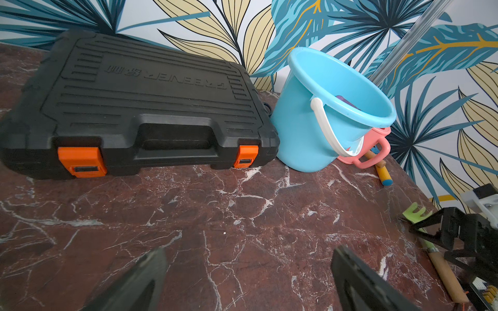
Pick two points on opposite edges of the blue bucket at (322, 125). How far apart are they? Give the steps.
True size ≈ 25.2 cm
Edge pixels: (289, 166), (353, 69)
Size in pixels = sqrt((353 - 289)^2 + (166 - 69)^2) = 116 px
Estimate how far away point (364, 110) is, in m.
0.379
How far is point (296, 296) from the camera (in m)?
0.252
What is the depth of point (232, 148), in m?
0.287
